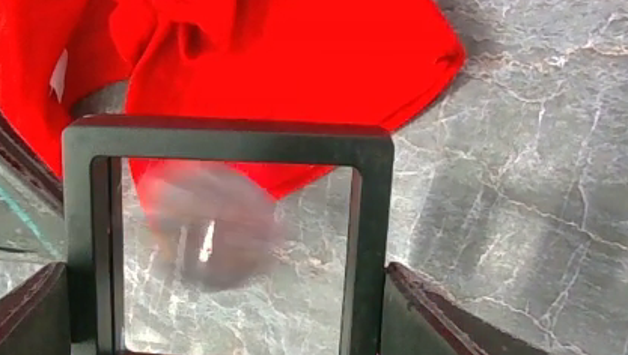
Point (404,232) is how far from the camera?
A) 22.2 cm
B) 12.3 cm
A) 22.2 cm
In terms of depth, which comes first from the camera: point (545,190) or point (196,313)?
A) point (196,313)
B) point (545,190)
B) point (545,190)
Depth estimate for point (259,94), please.
A) 3.7 cm
B) 25.6 cm
C) 13.4 cm
D) 7.0 cm
B) 25.6 cm
Could you check which is nearer to the camera, point (410,256) or point (348,298)?
A) point (410,256)
B) point (348,298)
B) point (348,298)
i need the depth for point (115,104)
A) 54.5 cm
B) 31.5 cm
B) 31.5 cm
What is the distance between point (545,190) and point (410,256), measured point to point?
A) 7.2 cm
B) 2.0 cm
C) 3.1 cm
D) 4.7 cm
D) 4.7 cm
